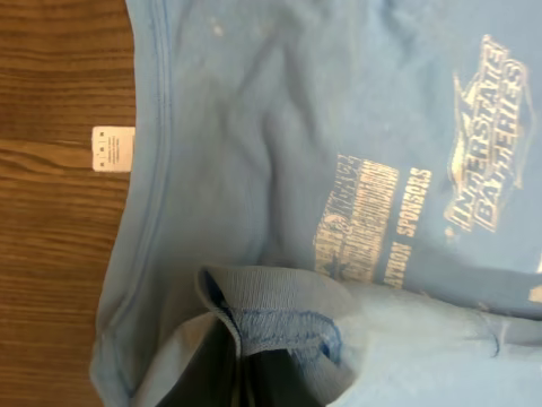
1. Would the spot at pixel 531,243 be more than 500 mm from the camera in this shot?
no
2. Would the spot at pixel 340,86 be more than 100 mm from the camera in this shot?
yes
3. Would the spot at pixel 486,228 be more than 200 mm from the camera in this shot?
yes
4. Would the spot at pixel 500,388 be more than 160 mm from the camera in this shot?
yes
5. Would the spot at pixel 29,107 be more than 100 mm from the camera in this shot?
yes
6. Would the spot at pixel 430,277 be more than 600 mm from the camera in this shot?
no
